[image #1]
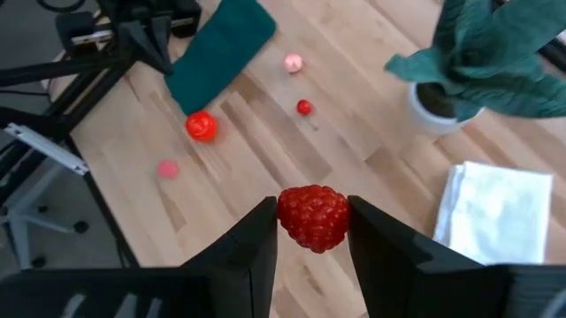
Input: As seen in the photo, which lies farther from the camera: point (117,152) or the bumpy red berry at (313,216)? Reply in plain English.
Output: Point (117,152), I'd say.
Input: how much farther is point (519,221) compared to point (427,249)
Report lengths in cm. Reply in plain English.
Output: 29.3 cm more distance.
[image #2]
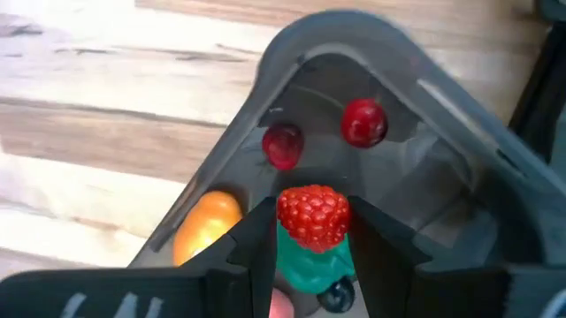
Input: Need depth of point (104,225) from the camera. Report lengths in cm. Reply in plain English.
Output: Its depth is about 20.5 cm.
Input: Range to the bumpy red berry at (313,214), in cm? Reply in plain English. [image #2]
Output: The depth is 9.6 cm.
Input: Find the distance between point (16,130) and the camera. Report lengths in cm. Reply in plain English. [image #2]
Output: Roughly 17.8 cm.
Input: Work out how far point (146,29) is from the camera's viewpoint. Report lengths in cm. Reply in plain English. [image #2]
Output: The depth is 14.8 cm.
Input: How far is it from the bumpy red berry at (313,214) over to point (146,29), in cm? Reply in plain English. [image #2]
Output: ~13.0 cm
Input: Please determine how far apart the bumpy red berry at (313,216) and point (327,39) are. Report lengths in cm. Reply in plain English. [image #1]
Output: Close to 44.0 cm.
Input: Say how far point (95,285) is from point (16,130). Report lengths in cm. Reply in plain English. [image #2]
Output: It comes to 20.8 cm.
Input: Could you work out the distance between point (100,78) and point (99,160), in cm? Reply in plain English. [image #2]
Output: My estimate is 5.3 cm.
